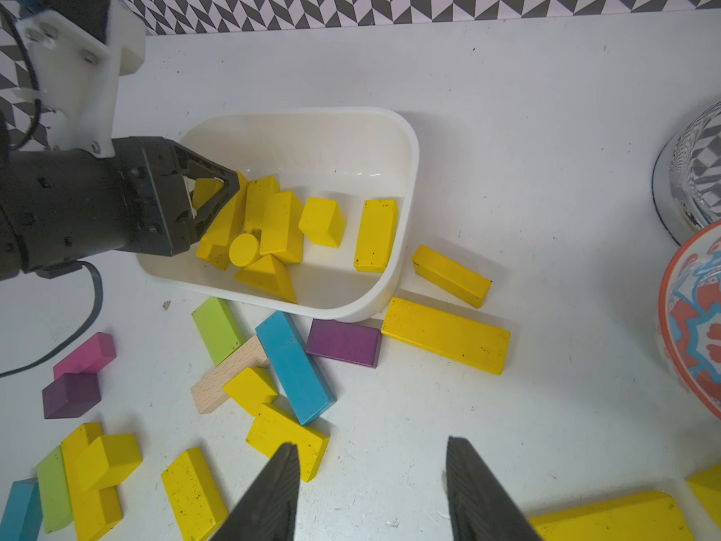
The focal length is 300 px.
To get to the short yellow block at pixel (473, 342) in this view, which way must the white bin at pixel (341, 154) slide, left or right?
right

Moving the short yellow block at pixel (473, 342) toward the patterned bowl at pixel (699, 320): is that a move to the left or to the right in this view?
right

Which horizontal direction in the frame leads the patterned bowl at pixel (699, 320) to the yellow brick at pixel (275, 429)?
left

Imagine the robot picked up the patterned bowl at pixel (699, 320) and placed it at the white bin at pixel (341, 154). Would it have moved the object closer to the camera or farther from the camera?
farther

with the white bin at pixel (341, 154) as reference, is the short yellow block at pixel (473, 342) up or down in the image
down

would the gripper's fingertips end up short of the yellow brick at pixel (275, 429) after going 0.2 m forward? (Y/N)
N.

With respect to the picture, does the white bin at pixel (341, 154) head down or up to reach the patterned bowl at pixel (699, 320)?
down

